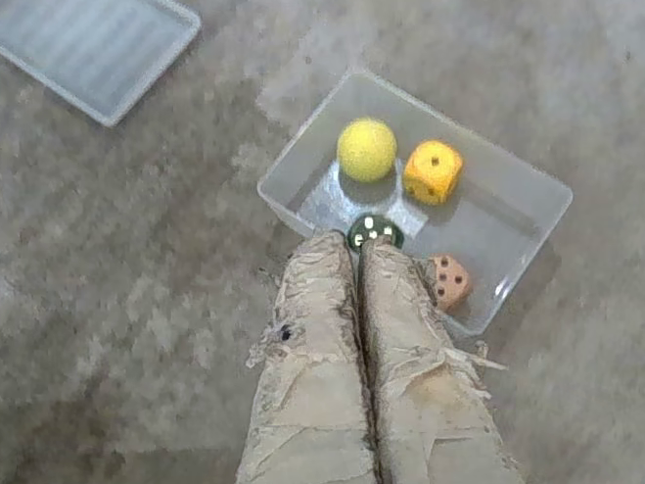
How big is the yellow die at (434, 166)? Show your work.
Actual span ≈ 6.4 cm
Endpoints: (418, 200), (446, 144)
Span in the image = √((446 - 418)² + (200 - 144)²) = 63 px
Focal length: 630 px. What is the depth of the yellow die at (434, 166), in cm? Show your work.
Depth = focal length · actual span / span in the image = 630 · 6.4 / 63 = 64.0 cm
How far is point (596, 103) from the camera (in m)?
0.707
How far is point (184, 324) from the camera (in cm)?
68.0
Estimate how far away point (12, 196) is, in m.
0.747
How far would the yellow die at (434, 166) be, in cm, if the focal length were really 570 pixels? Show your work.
Depth = focal length · actual span / span in the image = 570 · 6.4 / 63 = 57.9 cm
